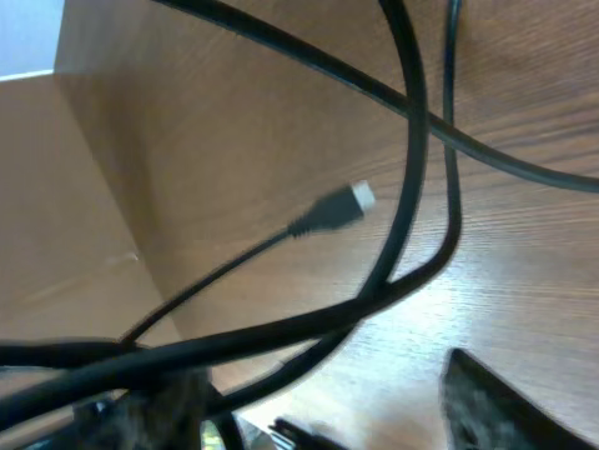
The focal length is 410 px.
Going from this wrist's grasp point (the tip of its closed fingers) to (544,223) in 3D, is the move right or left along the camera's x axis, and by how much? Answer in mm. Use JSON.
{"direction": "right", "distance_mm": 127}

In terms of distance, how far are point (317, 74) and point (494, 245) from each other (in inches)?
6.82

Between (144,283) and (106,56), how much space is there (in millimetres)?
498

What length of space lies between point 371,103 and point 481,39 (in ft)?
0.278

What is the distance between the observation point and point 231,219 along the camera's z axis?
1.664ft

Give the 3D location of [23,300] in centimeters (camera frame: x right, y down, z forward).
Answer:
(-53.1, 14.6, 81.6)

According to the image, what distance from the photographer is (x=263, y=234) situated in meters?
0.459

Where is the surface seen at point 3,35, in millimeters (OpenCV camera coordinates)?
(-486, -311, 696)

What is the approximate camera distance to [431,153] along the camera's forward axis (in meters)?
0.250

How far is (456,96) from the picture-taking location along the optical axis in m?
0.222

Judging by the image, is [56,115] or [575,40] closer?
[575,40]

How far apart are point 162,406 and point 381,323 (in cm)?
30.7

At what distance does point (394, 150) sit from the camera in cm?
27.1

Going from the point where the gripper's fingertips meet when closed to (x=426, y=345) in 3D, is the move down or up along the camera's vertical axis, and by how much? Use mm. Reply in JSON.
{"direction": "down", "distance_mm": 64}

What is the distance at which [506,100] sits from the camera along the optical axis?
0.661ft

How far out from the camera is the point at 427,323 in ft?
1.024

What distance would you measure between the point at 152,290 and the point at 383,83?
0.821 metres

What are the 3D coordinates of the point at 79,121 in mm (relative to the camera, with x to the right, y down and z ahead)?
(-469, -220, 894)

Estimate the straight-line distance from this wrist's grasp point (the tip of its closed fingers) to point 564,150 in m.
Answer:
0.171

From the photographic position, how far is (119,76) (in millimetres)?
609

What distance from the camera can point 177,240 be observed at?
0.705 m

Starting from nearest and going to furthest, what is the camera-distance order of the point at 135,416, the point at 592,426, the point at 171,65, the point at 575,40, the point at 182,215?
the point at 135,416
the point at 575,40
the point at 592,426
the point at 171,65
the point at 182,215

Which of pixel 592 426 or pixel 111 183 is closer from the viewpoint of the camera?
pixel 592 426

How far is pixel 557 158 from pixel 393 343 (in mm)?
218

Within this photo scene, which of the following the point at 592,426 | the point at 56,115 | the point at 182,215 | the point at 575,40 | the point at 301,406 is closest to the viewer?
the point at 575,40

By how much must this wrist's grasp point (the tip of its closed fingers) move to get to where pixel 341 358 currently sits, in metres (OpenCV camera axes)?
(0.039, 0.110, 0.343)

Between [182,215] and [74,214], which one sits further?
[74,214]
